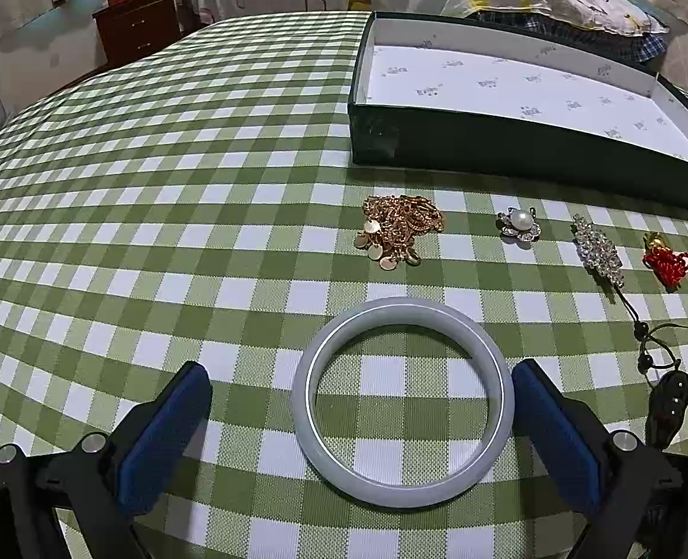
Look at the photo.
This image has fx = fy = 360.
the surface at 177,32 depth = 1.532 metres
depth gap the surface at 197,176 vs the surface at 230,319 = 0.052 metres
deeper of the surface at 468,360 and the surface at 206,529 = the surface at 468,360
the surface at 528,141 camera range = 0.152 metres
the surface at 221,412 z-depth = 0.110 metres
